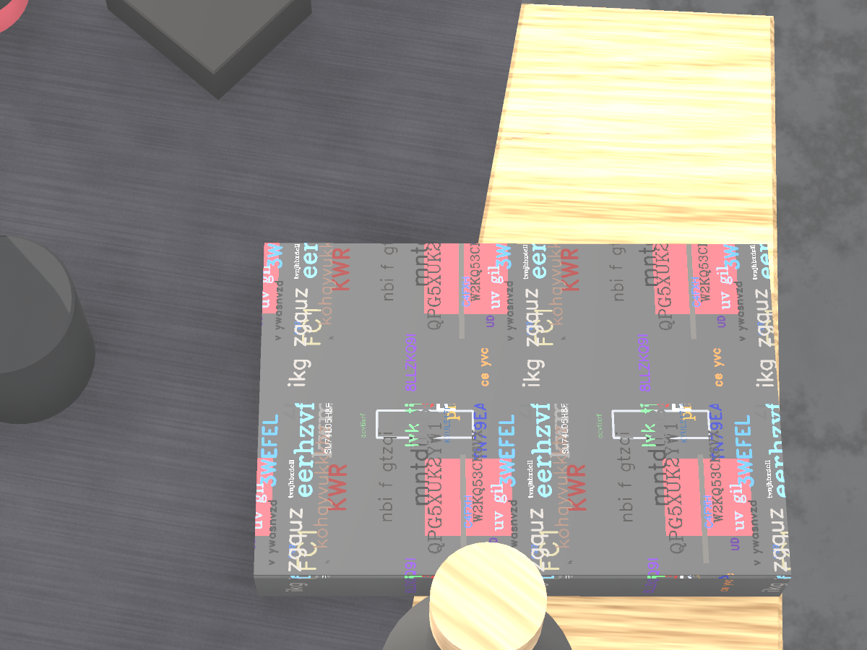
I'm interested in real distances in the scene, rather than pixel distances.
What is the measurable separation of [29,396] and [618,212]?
9.58 inches

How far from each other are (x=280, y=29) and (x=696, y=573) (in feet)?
0.927

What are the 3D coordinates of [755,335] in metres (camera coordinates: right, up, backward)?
(0.121, -0.004, -0.783)

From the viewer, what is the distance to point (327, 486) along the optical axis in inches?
29.86

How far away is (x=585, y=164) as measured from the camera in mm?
840

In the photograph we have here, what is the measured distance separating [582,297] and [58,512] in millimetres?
214

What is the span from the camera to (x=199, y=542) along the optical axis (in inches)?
30.55

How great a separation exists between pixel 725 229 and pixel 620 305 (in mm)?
69

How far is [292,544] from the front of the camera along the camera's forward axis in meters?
0.750

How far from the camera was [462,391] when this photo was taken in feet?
2.537

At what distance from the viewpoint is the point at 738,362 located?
779mm

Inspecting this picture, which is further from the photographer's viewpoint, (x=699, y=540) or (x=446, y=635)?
(x=699, y=540)

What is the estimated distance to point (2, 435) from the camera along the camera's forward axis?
2.597 ft

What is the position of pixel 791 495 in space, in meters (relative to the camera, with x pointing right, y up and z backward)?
(0.267, -0.127, -1.551)

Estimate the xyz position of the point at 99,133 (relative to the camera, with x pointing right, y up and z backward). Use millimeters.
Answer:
(-135, 77, -842)

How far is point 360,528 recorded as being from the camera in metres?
0.752

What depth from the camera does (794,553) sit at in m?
1.534

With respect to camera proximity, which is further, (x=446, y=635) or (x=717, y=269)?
(x=717, y=269)

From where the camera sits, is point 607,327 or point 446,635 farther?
point 607,327

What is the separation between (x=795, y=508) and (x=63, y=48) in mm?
846

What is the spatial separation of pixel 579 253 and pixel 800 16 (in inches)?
38.39
